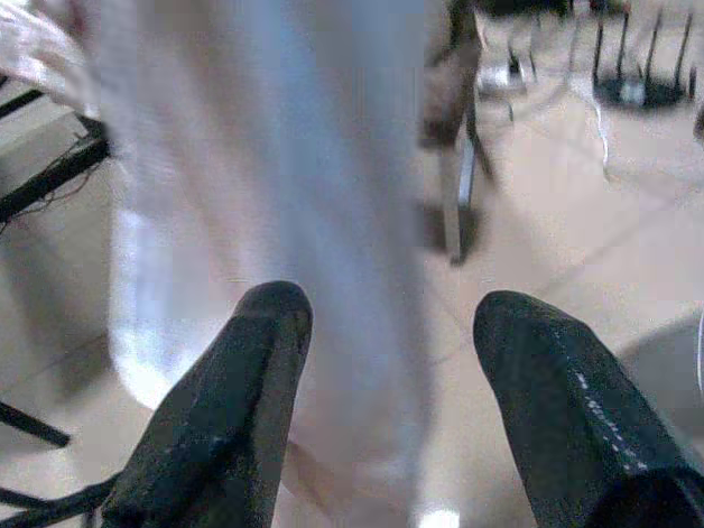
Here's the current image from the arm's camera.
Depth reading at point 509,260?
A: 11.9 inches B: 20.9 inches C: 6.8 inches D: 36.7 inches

D

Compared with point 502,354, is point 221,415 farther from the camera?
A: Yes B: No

B

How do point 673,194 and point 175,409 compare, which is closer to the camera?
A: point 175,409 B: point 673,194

A

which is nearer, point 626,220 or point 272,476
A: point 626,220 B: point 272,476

B

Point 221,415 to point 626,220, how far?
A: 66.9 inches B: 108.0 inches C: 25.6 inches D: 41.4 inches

D

